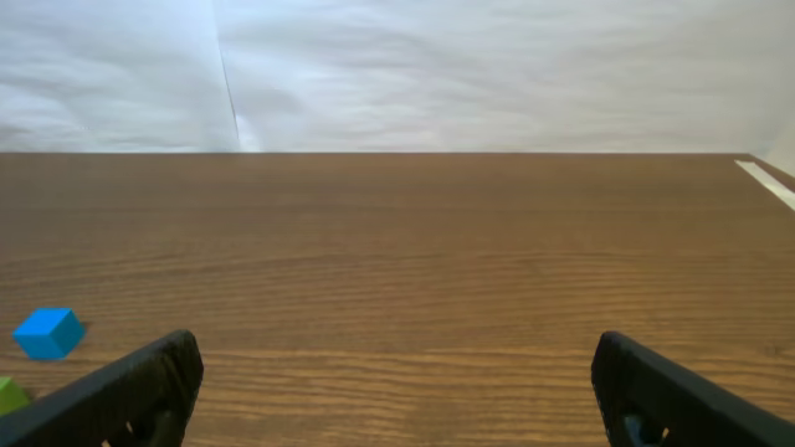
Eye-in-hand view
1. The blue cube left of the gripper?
Yes.
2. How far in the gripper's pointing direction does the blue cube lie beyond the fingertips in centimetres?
Roughly 14.3 centimeters.
